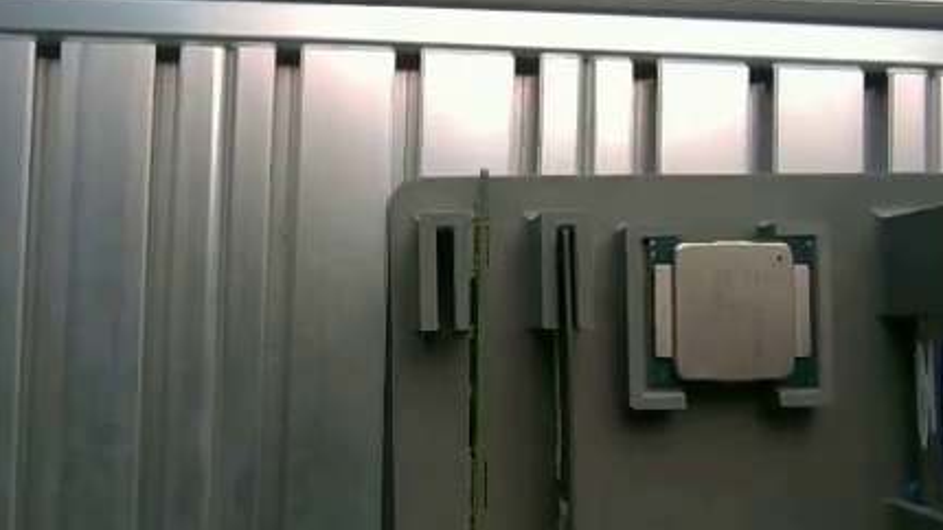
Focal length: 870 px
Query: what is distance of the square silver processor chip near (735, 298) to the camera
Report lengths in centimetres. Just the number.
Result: 26.7
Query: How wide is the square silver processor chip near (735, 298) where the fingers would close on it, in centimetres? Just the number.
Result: 3.7
